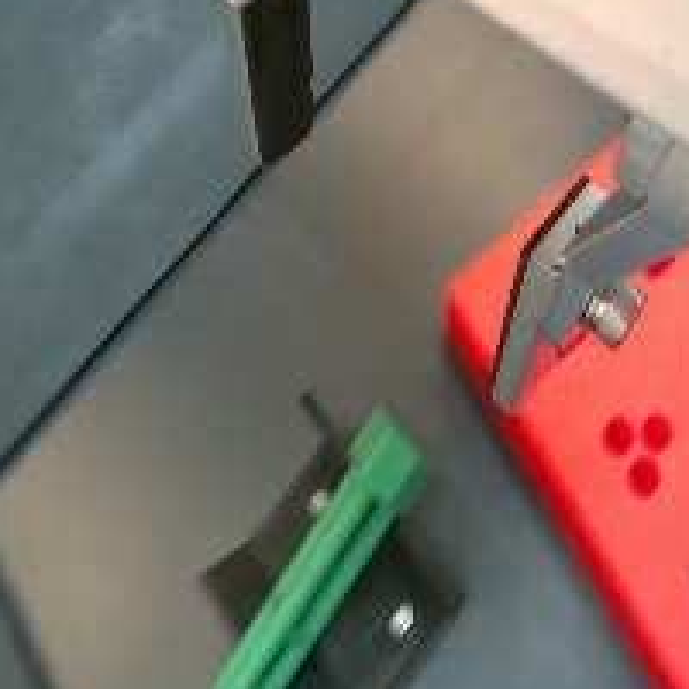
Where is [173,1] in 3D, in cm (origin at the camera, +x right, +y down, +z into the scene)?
(-12.7, -19.2, 40.2)

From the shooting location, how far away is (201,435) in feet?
1.281

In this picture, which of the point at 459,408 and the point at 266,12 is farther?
the point at 459,408

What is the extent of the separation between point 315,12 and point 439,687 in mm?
385

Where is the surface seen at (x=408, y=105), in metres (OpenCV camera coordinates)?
(0.052, -0.147, 0.437)

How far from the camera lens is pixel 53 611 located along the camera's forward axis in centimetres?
37.6

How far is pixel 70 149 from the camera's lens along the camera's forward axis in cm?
39.4

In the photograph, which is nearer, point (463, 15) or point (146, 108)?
point (146, 108)

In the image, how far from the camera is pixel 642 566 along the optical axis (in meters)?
0.270

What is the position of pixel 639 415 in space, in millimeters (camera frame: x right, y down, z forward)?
(163, 29, 291)

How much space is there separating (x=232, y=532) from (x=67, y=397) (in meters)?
0.162

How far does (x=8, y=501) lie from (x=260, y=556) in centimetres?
20.3

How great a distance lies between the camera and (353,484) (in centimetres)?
27.5

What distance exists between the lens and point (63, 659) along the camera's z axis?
1.197 ft

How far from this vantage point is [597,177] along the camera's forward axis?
33.4 centimetres

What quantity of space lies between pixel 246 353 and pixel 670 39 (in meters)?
0.356

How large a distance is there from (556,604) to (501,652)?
4.0cm

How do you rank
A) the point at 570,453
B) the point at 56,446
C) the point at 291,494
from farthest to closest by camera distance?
the point at 56,446 → the point at 291,494 → the point at 570,453

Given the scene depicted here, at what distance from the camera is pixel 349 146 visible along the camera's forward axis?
436 mm

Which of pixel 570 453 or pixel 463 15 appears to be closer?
pixel 570 453

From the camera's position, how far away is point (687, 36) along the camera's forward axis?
6.6 centimetres

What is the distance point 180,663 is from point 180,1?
1.156ft

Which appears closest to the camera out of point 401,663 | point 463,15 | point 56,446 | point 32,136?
point 401,663
